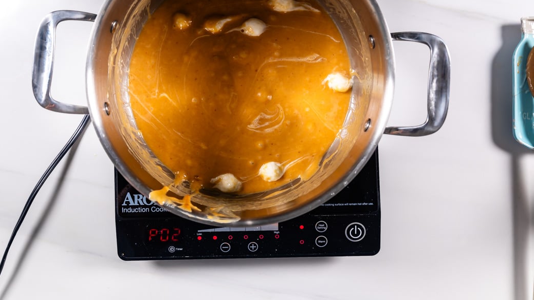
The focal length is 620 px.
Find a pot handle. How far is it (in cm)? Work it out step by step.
Position in the image: (49, 61)
Edge pixels: (49, 109), (57, 10)
Size in pixels = √((57 − 49)² + (109 − 10)²) = 99 px
Real size ≈ 8.6 cm
Depth = focal length × real size ÷ size in pixels = 620 × 8.6 ÷ 99 = 53.9 cm
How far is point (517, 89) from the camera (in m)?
0.635
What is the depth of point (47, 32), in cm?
53.4
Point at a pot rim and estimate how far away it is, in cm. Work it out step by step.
Position in the image: (374, 126)
Edge pixels: (88, 52), (391, 89)
Size in pixels = √((391 − 88)² + (89 − 52)²) = 305 px
Real size ≈ 25.0 cm
Depth = focal length × real size ÷ size in pixels = 620 × 25.0 ÷ 305 = 50.8 cm
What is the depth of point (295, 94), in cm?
58.5
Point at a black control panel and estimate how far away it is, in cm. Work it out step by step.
Position in the image: (267, 240)
Edge pixels: (116, 238), (378, 206)
Size in pixels = √((378 − 116)² + (238 − 206)²) = 264 px
Real size ≈ 25.8 cm
Depth = focal length × real size ÷ size in pixels = 620 × 25.8 ÷ 264 = 60.6 cm
